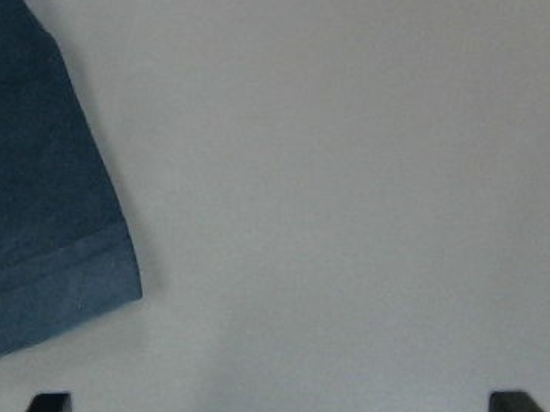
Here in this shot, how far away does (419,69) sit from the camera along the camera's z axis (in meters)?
0.335

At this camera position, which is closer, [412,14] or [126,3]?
[126,3]

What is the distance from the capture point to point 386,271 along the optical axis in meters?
0.299

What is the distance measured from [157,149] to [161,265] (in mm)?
46

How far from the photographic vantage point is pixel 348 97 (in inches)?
12.45

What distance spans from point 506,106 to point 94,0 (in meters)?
0.200

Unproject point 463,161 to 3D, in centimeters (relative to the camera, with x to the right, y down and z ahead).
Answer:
(8.5, -2.1, 32.9)

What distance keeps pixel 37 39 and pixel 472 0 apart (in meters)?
0.217

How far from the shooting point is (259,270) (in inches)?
11.01

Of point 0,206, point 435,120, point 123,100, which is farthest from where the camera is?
point 435,120

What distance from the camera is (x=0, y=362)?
0.237 metres

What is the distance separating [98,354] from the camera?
9.80 inches

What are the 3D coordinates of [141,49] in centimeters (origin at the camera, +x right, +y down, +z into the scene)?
(-5.5, -6.5, 28.6)

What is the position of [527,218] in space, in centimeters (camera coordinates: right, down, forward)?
(11.5, 0.5, 33.3)

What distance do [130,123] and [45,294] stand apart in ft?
0.244

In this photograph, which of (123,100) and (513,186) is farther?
(513,186)

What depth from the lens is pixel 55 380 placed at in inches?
9.49

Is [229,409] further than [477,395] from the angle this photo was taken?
No

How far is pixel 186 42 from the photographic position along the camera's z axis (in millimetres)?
295

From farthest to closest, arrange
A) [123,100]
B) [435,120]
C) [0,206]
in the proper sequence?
[435,120], [123,100], [0,206]

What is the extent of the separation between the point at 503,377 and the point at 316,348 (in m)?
0.084

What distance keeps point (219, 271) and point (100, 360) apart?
5.5 centimetres

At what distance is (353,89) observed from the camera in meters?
0.319
